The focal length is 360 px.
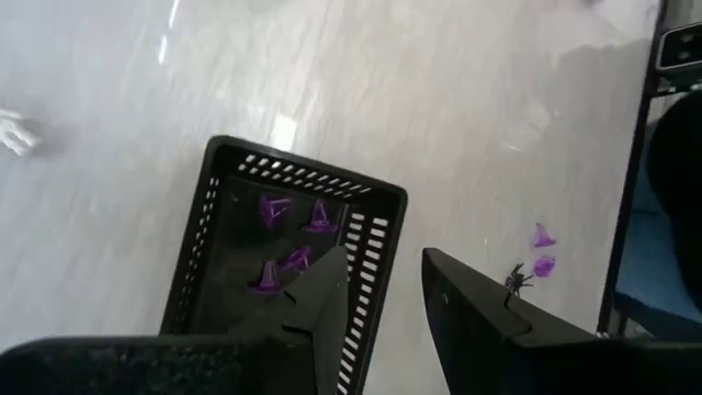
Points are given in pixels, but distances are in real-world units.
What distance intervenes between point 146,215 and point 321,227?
10.5 centimetres

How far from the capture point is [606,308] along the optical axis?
38.5 cm

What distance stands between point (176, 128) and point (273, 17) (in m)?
0.09

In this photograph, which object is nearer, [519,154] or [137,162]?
[137,162]

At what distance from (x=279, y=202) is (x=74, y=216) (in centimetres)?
10.9

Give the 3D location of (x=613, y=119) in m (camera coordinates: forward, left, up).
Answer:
(0.370, -0.273, 0.086)

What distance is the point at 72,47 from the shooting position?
0.596 feet

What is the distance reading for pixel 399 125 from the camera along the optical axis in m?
0.27

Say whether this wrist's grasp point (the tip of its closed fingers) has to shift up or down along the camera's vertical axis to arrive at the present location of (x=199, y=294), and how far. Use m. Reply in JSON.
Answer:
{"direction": "down", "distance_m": 0.037}

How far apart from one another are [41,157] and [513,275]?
0.35m

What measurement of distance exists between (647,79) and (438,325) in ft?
1.50

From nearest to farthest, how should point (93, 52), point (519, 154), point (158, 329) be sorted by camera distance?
point (93, 52)
point (158, 329)
point (519, 154)

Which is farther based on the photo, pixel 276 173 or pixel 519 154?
pixel 519 154

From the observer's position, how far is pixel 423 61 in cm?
26.9

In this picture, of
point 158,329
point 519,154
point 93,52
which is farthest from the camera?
point 519,154

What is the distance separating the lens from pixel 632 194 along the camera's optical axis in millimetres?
391

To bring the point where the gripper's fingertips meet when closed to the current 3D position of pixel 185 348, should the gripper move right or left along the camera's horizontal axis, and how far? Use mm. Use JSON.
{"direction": "left", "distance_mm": 27}

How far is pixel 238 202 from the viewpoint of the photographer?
21.8cm

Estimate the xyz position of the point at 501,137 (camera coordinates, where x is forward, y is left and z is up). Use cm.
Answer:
(30.7, -12.8, 5.4)

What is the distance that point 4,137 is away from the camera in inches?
6.54

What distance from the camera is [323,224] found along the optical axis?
240 millimetres

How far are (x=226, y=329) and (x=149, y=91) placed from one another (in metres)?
0.15

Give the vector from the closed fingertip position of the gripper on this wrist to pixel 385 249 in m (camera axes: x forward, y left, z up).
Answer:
(0.099, -0.008, -0.010)

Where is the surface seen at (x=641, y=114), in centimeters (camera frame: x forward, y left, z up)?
(38.8, -31.7, 9.5)

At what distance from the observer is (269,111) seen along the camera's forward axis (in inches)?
8.86

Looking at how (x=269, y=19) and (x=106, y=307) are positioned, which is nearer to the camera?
(x=106, y=307)

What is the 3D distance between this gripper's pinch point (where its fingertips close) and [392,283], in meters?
0.17
